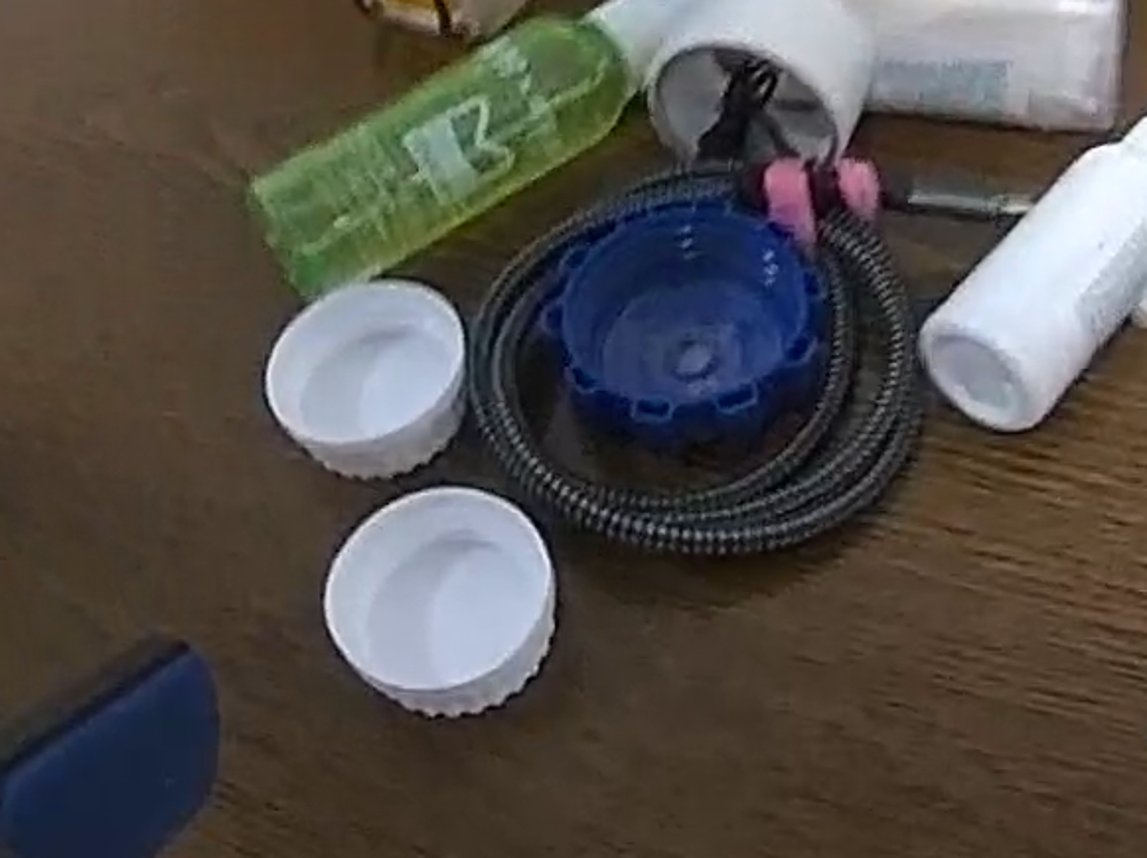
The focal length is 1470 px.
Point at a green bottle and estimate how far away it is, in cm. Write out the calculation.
Position in the image: (537, 91)
Endpoints: (470, 55), (541, 175)
Span in the image = sqrt((541 - 470)^2 + (175 - 55)^2) = 139 px
Physical span: about 3.1 cm
Depth = focal length * physical span / span in the image = 1470 * 3.1 / 139 = 32.8 cm
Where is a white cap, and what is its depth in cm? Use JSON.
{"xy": [439, 590], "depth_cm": 25.6}
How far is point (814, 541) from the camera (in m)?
0.272
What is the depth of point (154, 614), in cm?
27.5
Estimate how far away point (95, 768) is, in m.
0.102
